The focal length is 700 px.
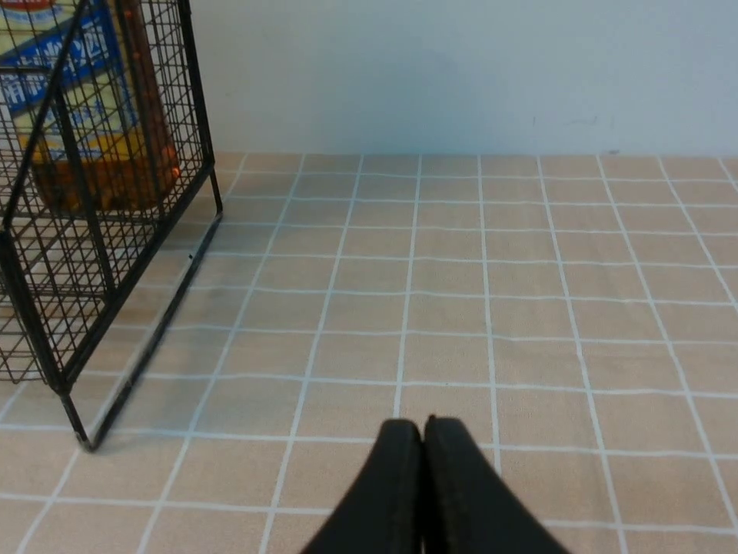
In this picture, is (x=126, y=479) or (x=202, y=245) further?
(x=202, y=245)

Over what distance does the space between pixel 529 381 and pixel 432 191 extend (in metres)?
0.233

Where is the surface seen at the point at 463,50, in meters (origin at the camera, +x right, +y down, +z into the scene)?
(0.075, -0.181, 0.558)

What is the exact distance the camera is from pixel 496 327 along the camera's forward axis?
1.355ft

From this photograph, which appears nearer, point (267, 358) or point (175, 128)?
point (267, 358)

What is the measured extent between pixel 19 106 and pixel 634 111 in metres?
0.455

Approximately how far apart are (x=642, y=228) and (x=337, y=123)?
0.869 ft

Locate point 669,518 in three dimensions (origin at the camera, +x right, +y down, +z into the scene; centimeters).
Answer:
(12.9, 10.3, 29.3)

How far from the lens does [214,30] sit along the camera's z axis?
561 millimetres

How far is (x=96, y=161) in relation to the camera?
0.422m

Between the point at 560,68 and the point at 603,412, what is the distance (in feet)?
1.055

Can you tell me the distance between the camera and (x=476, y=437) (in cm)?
33.9

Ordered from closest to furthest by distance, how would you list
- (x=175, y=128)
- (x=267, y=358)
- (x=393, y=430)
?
(x=393, y=430), (x=267, y=358), (x=175, y=128)

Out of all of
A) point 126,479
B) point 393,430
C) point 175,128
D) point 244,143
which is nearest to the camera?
point 393,430

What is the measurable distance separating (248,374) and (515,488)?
15.8 cm

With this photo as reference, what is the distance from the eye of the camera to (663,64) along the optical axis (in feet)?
1.821

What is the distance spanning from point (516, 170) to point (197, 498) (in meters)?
0.394

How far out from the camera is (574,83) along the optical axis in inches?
22.40

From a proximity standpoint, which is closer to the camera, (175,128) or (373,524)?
(373,524)

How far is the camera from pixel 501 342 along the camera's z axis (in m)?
0.400

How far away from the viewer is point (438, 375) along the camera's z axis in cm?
37.9

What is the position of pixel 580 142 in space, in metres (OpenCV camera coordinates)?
(0.182, -0.116, 0.598)

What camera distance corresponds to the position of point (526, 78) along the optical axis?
0.569m
